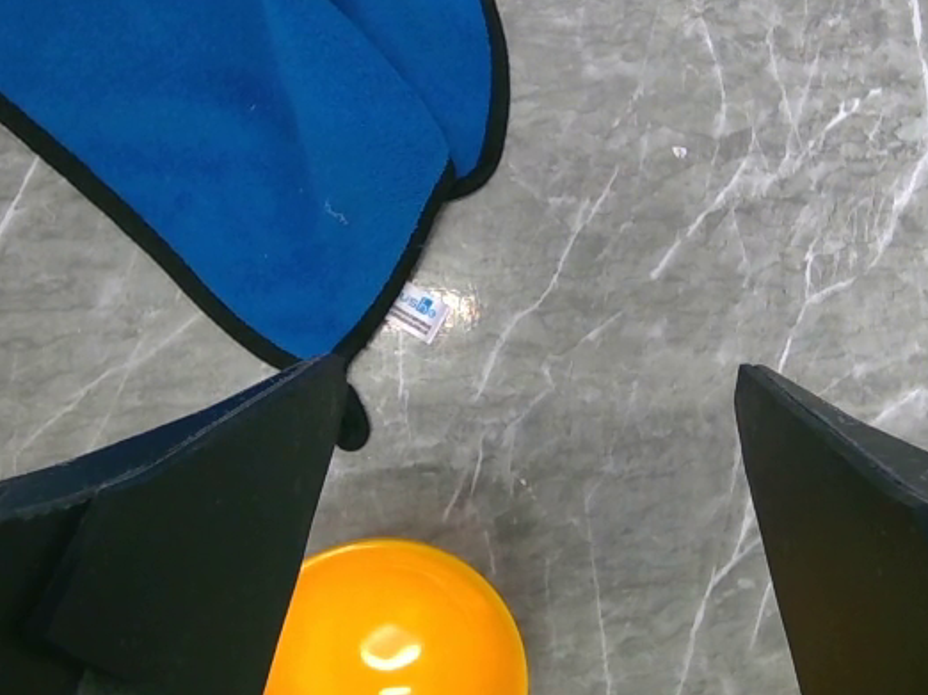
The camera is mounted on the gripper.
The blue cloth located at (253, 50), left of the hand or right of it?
left
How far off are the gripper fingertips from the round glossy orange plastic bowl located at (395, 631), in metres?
0.197
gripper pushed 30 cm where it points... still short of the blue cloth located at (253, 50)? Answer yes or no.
No
